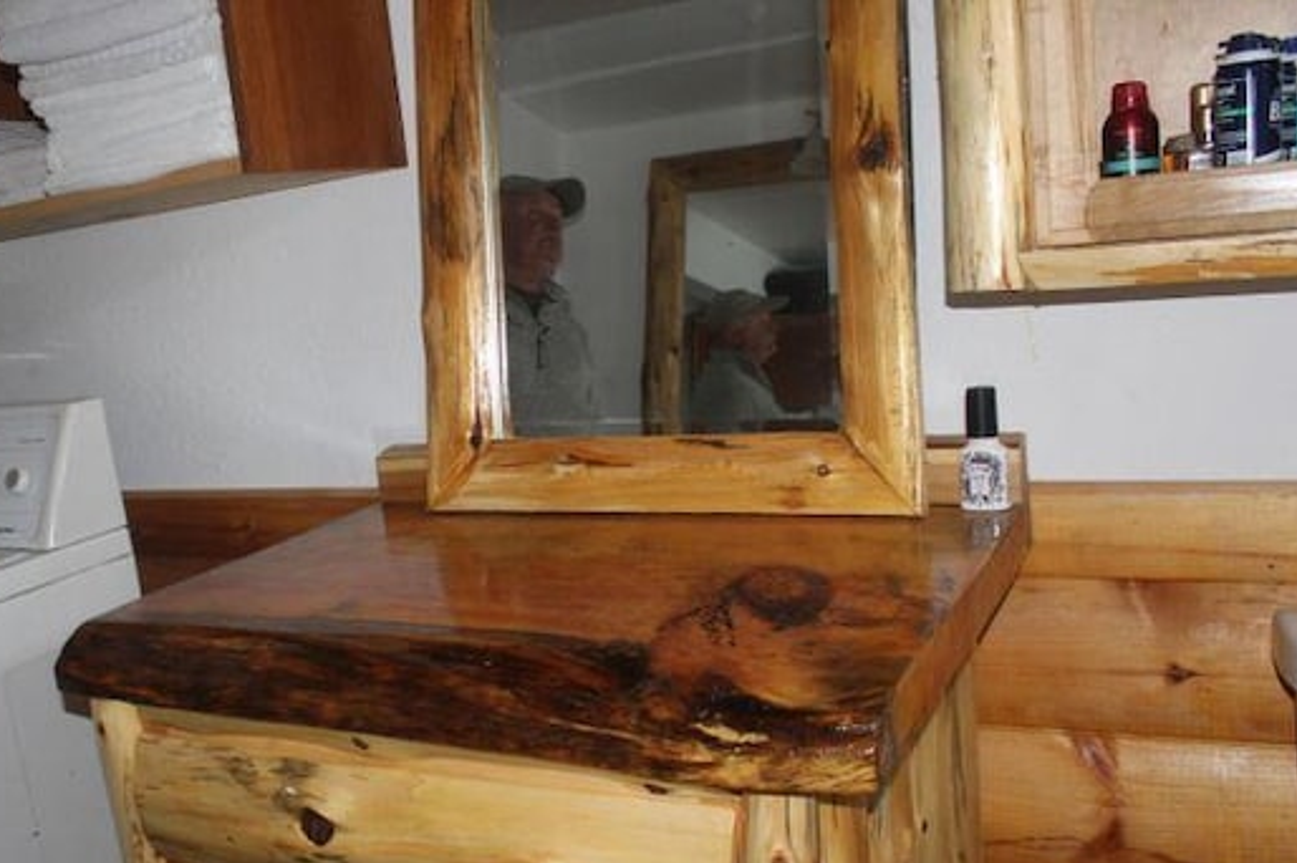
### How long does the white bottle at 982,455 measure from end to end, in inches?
About 4.8 in.

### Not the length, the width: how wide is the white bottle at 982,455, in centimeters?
About 4.2 cm.

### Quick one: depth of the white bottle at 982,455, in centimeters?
About 153.3 cm.

